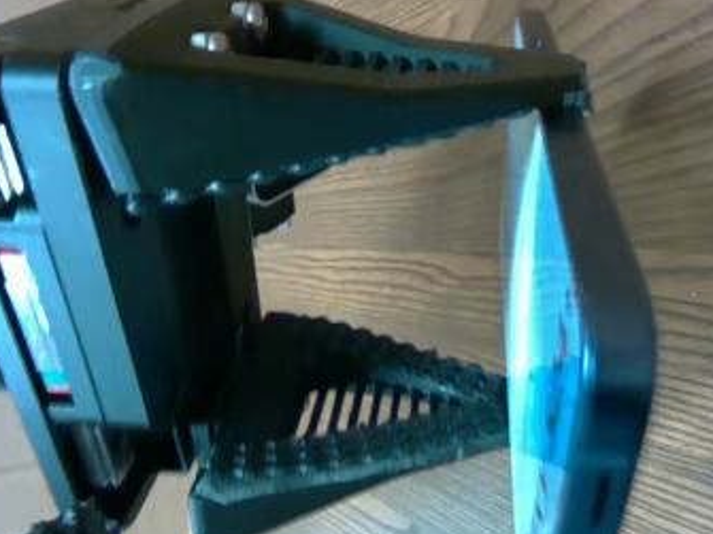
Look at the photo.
| camera-to-surface at (118, 156) distance | 10.5 cm |
| the surface at (460, 5) camera depth | 34.7 cm |
| the surface at (184, 439) z-depth | 15.8 cm |
| lens-to-surface at (84, 284) distance | 11.6 cm |
